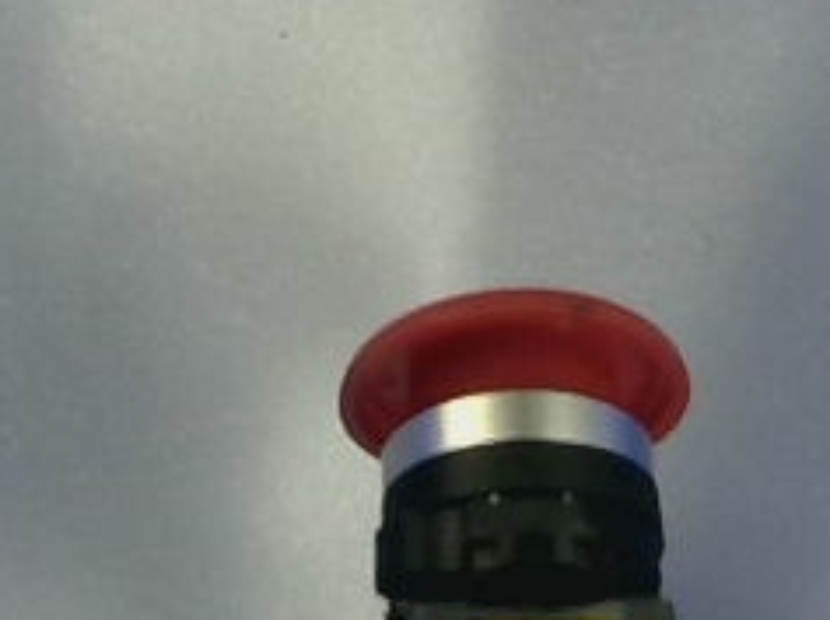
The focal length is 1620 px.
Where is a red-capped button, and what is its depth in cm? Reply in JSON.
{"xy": [499, 338], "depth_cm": 16.4}
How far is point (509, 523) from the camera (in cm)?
15.1
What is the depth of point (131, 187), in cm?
22.0
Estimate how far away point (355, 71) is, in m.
0.224
